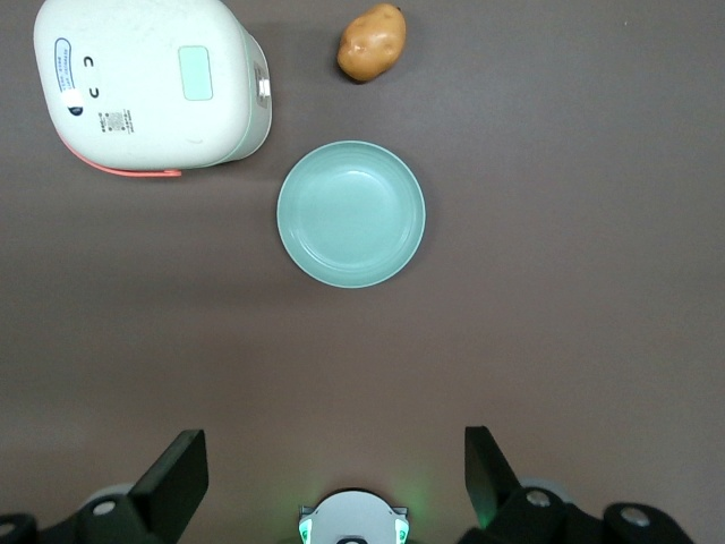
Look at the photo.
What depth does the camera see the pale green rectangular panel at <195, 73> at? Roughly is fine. roughly 0.38 meters
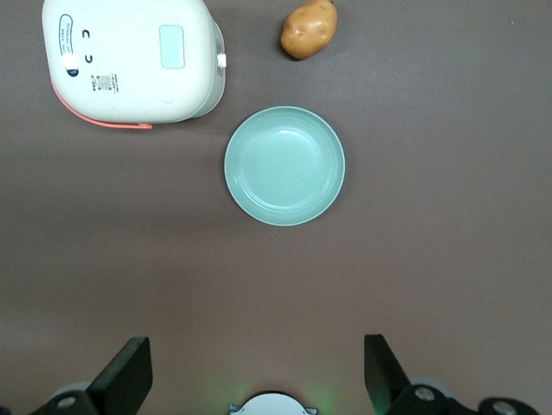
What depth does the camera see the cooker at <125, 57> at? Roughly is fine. roughly 0.40 meters
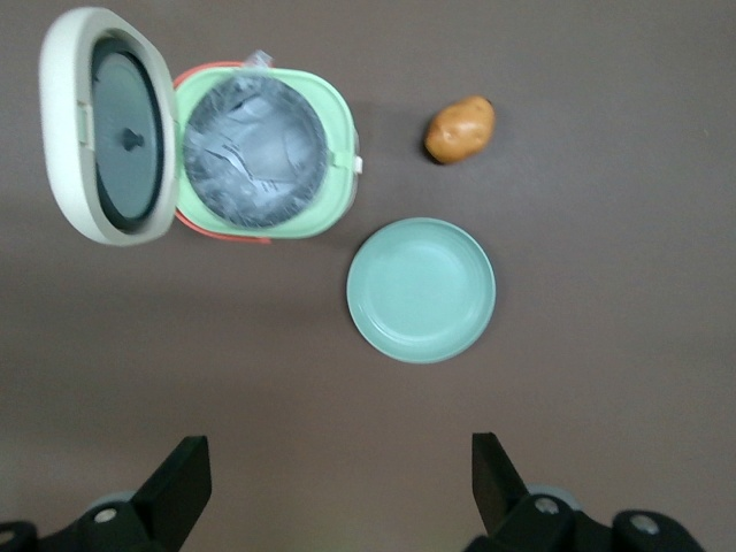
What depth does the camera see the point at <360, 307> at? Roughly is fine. roughly 0.61 meters
